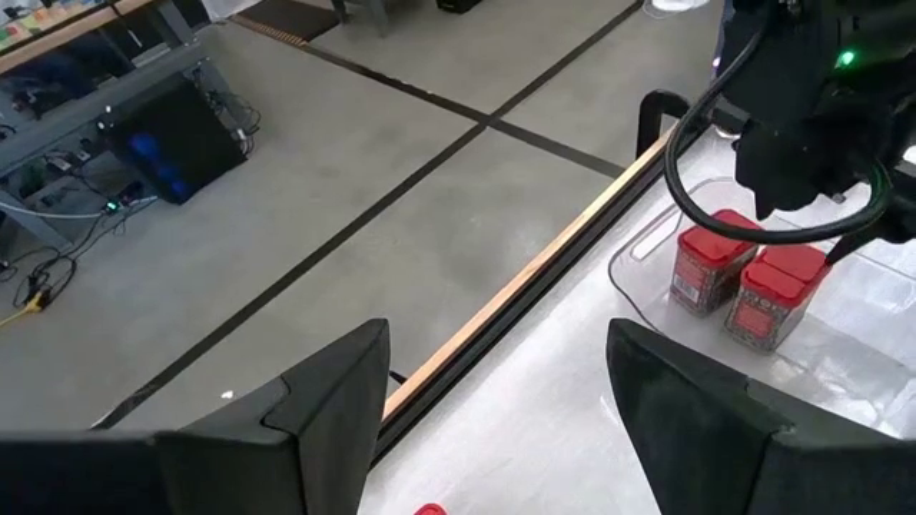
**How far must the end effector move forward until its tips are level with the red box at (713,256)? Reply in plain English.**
286 mm forward.

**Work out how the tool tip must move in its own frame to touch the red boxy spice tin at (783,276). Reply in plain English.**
It's 255 mm to the right, 86 mm down and 256 mm forward in the gripper's frame.

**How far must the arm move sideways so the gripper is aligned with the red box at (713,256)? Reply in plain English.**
Around 210 mm to the right.

